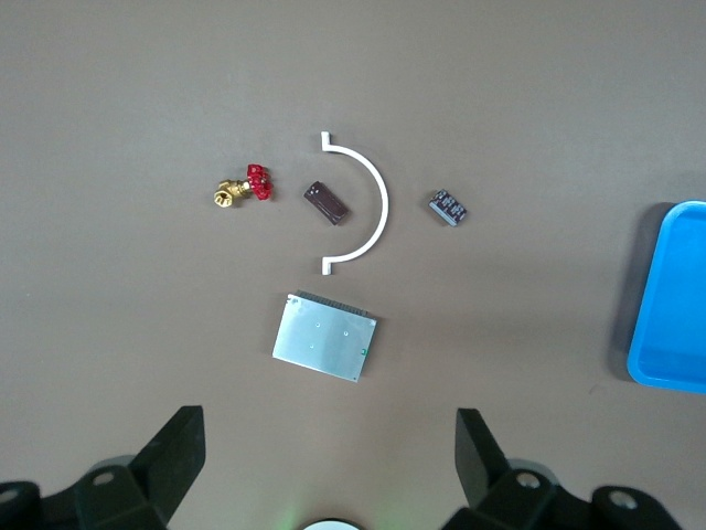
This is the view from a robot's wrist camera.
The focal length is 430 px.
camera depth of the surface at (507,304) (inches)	25
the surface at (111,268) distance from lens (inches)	26
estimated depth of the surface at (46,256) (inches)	26
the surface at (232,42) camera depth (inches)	23
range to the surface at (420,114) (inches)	23
